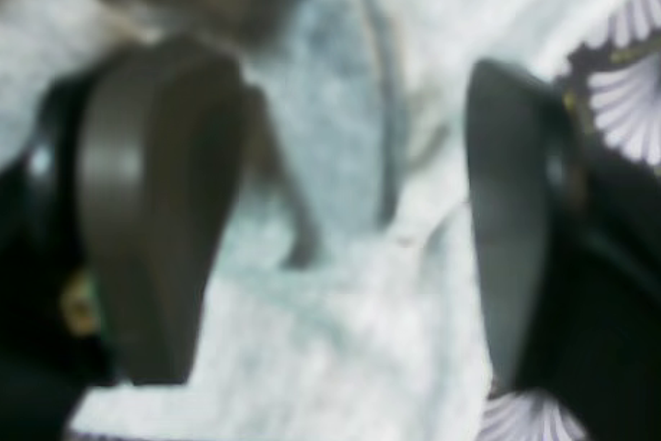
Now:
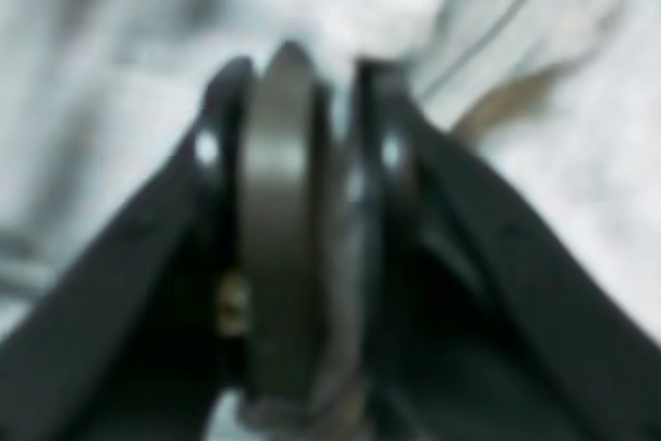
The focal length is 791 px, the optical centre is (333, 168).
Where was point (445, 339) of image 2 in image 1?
on the gripper
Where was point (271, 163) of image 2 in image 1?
moved
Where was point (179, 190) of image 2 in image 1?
on the gripper
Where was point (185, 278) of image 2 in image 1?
on the gripper
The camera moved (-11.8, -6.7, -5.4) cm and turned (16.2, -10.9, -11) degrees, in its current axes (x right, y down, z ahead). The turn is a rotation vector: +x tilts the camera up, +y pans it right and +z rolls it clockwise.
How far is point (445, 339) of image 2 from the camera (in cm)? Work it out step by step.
Match in image 1: it moves with the camera, so can't triangulate
Depth ≈ 8.7 cm
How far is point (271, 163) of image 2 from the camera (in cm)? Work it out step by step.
Match in image 1: it moved, so can't triangulate
Depth ≈ 8.9 cm
